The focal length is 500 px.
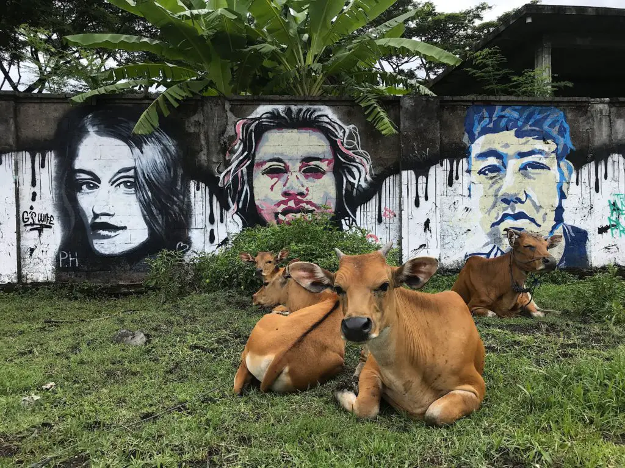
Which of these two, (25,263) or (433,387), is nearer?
(433,387)

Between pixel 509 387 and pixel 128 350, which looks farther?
pixel 128 350

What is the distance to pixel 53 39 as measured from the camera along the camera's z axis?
55.8 feet

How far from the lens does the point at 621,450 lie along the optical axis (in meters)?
2.47

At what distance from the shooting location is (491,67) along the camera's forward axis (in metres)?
10.0

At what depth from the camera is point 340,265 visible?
3.10m

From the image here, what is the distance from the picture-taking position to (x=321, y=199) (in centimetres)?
912

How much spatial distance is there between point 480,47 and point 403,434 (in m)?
11.6

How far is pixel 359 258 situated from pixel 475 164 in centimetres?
690

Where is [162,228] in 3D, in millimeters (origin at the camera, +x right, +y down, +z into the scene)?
(-2685, -93, 8875)

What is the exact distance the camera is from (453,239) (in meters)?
9.19

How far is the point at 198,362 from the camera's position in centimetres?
455

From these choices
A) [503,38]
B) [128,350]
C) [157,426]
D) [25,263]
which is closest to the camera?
[157,426]

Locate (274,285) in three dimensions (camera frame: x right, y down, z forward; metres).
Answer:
(-0.50, 0.68, 6.50)

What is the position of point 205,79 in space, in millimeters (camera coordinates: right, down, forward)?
(-1971, -2863, 9164)

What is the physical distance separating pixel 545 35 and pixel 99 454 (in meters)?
12.3

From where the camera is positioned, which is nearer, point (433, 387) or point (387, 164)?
point (433, 387)

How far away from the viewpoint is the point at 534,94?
977 centimetres

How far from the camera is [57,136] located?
28.5ft

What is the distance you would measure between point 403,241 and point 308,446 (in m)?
6.61

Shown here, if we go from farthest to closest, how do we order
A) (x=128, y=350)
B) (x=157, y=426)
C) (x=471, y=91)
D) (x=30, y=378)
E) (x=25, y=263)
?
(x=471, y=91) > (x=25, y=263) > (x=128, y=350) > (x=30, y=378) > (x=157, y=426)

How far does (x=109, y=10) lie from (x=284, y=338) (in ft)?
53.4

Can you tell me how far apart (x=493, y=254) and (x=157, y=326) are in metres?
6.30
